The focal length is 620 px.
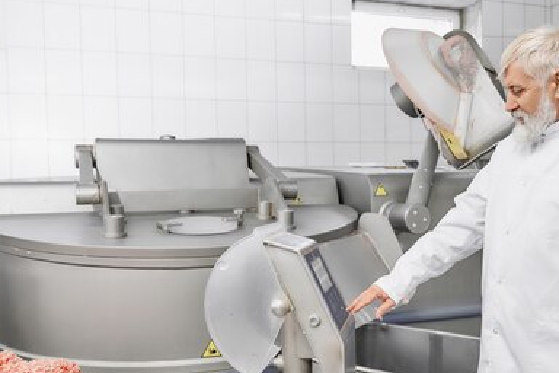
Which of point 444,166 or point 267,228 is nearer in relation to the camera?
point 267,228

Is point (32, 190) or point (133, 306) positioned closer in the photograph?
point (133, 306)

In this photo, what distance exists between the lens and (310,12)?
3962 mm

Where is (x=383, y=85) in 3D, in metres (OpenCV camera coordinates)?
(0.71, -0.68, 4.17)

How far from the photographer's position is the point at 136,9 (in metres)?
3.66

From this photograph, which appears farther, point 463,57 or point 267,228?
point 463,57

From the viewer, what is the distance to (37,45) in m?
3.50

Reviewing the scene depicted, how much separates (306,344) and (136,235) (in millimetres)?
717

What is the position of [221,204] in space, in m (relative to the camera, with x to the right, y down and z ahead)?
(-0.20, 0.07, 2.21)

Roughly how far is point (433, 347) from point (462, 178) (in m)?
0.83

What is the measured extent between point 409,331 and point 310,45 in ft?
8.28

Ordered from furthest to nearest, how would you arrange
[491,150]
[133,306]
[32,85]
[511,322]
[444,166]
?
[32,85]
[444,166]
[491,150]
[133,306]
[511,322]

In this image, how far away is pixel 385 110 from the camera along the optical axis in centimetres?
416

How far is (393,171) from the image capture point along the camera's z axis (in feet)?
7.86

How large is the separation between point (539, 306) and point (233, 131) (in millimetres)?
2786

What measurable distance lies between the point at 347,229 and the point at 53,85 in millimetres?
2217

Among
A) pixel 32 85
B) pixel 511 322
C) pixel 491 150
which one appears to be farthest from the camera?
pixel 32 85

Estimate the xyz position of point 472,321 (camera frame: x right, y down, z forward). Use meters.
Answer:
(0.76, 0.53, 2.36)

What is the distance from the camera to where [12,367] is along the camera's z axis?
1056 millimetres

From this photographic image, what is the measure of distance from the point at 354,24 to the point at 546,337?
3.37 metres

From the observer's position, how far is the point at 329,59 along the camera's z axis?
402cm

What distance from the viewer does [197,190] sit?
2185mm

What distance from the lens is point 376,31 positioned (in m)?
4.32
